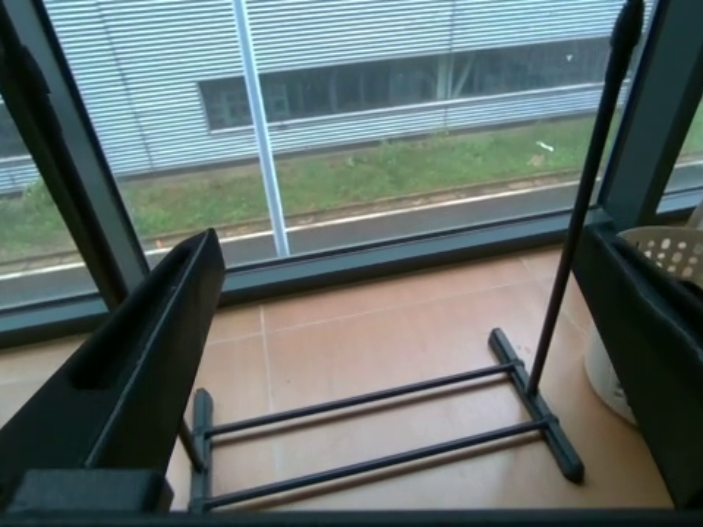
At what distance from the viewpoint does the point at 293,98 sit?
47.56 inches

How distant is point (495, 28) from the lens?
122.4cm

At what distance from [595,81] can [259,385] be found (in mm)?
1271

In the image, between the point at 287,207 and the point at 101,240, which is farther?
the point at 287,207

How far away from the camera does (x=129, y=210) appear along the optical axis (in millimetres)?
1257

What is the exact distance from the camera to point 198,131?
1200 mm

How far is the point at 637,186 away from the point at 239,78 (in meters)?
1.185

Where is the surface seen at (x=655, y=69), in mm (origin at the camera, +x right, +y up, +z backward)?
(839, 537, -1290)

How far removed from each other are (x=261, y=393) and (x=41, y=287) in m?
0.654

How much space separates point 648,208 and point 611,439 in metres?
0.734

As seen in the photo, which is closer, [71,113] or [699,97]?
[71,113]

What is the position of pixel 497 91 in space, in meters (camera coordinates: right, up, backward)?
(0.399, 0.475, -1.304)

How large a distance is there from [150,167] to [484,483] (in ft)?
3.548

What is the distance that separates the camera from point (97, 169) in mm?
1094

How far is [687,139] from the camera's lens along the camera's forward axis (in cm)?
145.5

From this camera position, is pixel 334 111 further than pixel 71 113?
Yes

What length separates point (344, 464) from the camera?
3.515 feet

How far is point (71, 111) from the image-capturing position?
3.330 ft

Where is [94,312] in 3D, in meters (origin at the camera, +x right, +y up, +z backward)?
(-0.699, -0.133, -1.316)

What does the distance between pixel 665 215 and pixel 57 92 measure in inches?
68.87

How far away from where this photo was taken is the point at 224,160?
1244 millimetres
